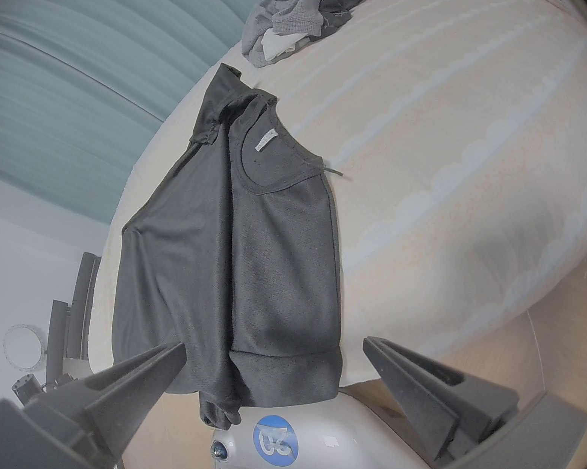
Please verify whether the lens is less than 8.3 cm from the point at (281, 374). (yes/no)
No
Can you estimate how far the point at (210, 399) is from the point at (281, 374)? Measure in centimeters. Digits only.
7.0
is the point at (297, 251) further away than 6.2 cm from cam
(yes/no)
Yes
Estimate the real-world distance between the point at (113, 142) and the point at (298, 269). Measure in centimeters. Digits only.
209.3
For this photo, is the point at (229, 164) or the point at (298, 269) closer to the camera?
point at (298, 269)
